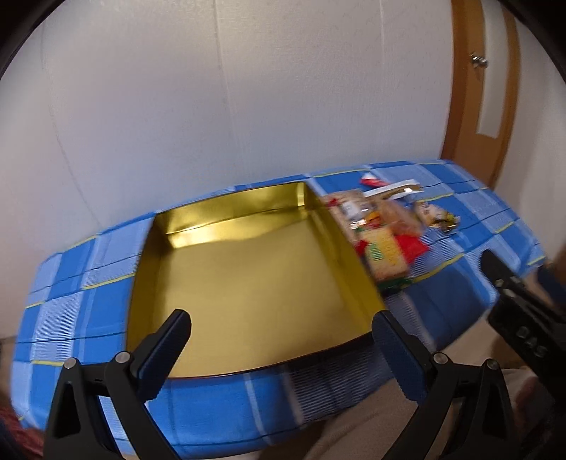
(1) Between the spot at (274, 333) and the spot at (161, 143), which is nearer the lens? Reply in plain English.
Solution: Of the two, the spot at (161, 143) and the spot at (274, 333), the one nearest the camera is the spot at (274, 333).
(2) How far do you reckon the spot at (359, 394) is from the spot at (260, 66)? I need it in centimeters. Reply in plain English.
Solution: Going straight from the spot at (359, 394) to the spot at (260, 66) covers 54.1 cm.
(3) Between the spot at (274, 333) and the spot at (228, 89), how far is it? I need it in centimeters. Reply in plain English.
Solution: As the crow flies, the spot at (228, 89) to the spot at (274, 333) is 43.3 cm.
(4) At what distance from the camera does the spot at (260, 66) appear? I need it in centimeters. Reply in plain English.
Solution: The camera's distance to the spot at (260, 66) comes out to 32.1 cm.
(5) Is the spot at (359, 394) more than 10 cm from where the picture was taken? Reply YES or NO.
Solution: YES
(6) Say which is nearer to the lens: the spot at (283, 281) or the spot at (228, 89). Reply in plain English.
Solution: Of the spot at (283, 281) and the spot at (228, 89), the one in front from the camera's view is the spot at (283, 281).
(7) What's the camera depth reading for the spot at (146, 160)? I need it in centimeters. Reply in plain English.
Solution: Measured from the camera, the spot at (146, 160) is 37.0 cm away.
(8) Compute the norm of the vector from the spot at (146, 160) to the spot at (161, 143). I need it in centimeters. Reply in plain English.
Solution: From the spot at (146, 160) to the spot at (161, 143) it is 4.9 cm.
